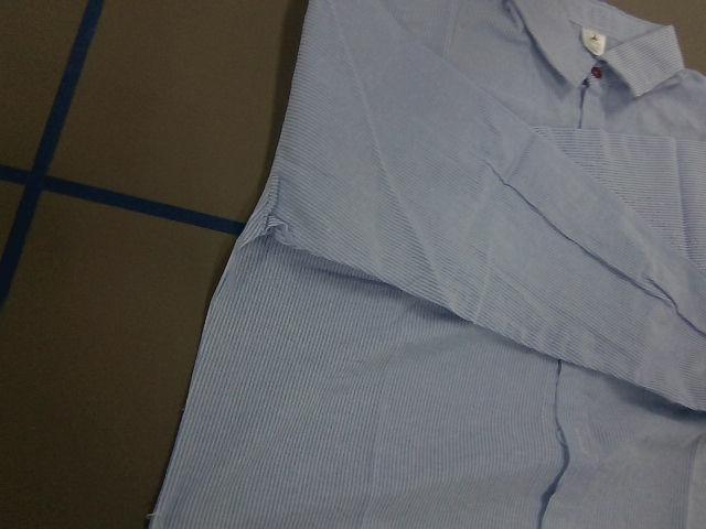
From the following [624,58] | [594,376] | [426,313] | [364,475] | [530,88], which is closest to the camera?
[364,475]

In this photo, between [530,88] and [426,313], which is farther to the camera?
[530,88]

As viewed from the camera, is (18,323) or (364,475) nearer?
(18,323)

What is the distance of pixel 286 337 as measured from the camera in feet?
1.141

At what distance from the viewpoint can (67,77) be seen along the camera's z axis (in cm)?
33.9

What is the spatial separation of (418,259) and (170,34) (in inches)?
9.40

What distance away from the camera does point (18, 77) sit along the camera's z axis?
0.331 metres

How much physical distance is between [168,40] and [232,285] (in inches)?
7.15

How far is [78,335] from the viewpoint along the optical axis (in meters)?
0.314

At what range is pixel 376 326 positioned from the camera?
36.4 cm

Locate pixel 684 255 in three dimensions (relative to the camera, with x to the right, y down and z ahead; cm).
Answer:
(29.4, -1.1, 45.5)

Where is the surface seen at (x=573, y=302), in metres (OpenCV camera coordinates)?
(0.176, 0.028, 0.411)

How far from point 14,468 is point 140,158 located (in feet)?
0.664

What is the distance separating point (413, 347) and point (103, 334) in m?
0.205

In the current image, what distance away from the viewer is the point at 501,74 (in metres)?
0.438

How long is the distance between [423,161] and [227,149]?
0.146 metres

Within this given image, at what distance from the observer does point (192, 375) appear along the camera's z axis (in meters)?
0.326

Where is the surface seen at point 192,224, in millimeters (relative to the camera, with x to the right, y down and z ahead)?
(-108, -29, 345)

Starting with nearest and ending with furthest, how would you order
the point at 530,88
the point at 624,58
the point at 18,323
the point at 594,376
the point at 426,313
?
1. the point at 18,323
2. the point at 426,313
3. the point at 594,376
4. the point at 530,88
5. the point at 624,58

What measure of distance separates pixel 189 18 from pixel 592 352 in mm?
398

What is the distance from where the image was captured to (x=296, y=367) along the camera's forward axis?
34.3cm

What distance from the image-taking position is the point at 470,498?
360 mm

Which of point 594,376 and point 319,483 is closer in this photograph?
point 319,483
